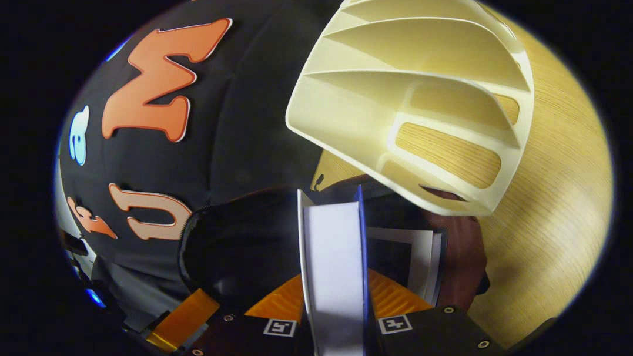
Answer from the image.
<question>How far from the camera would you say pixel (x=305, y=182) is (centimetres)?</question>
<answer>59.3 cm</answer>
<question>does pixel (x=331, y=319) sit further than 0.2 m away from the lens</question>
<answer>no</answer>
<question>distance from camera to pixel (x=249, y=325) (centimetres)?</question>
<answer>5.7 cm</answer>
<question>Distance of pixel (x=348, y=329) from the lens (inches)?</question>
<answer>3.1 in</answer>
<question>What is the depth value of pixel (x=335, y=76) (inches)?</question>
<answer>7.9 in</answer>
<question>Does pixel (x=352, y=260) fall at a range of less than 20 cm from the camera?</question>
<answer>yes</answer>
